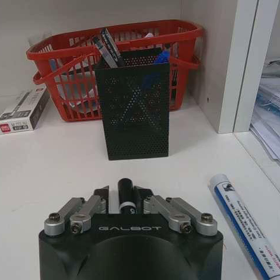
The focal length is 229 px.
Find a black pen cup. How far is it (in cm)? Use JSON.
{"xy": [136, 110], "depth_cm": 23.7}
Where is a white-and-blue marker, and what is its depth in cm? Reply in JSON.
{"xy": [242, 221], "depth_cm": 16.9}
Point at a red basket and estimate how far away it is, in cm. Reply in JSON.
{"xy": [61, 59], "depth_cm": 30.2}
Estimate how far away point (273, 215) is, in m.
0.186
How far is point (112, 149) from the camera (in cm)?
26.6
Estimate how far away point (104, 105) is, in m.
0.236
